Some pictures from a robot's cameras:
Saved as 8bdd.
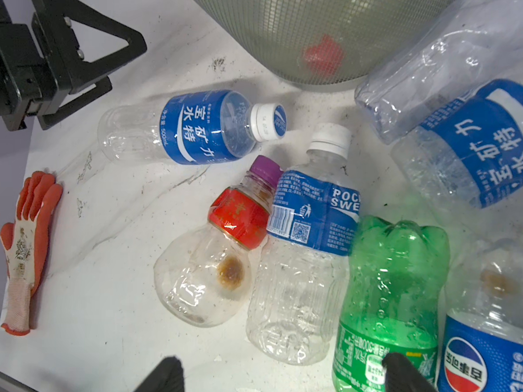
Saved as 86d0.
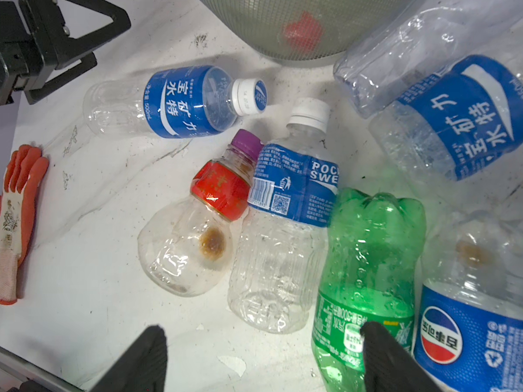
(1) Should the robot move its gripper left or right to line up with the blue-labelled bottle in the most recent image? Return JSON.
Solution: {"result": "right"}
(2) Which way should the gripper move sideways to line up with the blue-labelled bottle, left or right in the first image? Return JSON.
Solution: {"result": "right"}
